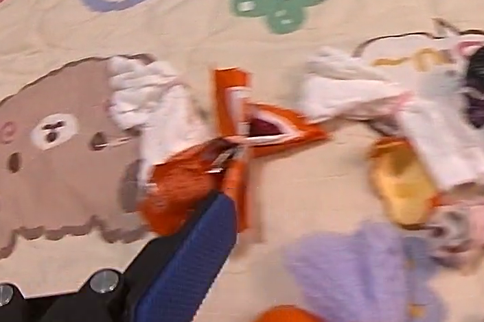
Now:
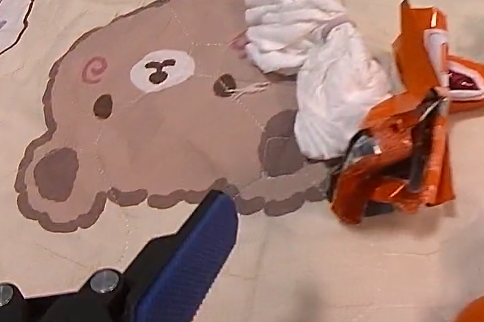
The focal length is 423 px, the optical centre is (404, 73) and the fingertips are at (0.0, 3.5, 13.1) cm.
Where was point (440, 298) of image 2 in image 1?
[247, 309]
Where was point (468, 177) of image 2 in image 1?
[275, 209]
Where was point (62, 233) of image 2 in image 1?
out of view
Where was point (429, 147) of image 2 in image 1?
[222, 186]
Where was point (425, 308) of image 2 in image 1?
[235, 317]
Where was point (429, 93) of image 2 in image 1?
[220, 142]
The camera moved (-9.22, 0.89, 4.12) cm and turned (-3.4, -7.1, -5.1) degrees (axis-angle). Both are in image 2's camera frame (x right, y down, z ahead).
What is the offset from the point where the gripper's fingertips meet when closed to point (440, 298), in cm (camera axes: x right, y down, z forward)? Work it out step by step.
Same point in image 1: (247, 309)
Lens distortion: too large to triangulate
Depth ≈ 17.6 cm
Right of the camera ≈ 1.7 cm
Down from the camera ≈ 10.4 cm
Offset = (right, down, depth) - fingertips = (1.7, 10.4, 17.6) - (0.0, 3.5, 13.1) = (1.7, 6.9, 4.5) cm
Between the fingers? no
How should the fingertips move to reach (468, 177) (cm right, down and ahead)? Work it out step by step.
Same point in image 1: (275, 209)
Lens distortion: too large to triangulate
Depth ≈ 22.0 cm
Right of the camera = (x - centre x) · depth / focal length = (468 - 404) · 22.0 / 423 = 3.3 cm
Down from the camera = (y - centre y) · depth / focal length = (177 - 73) · 22.0 / 423 = 5.4 cm
Offset = (right, down, depth) - fingertips = (3.3, 5.4, 22.0) - (0.0, 3.5, 13.1) = (3.3, 1.9, 8.9) cm
Between the fingers? no
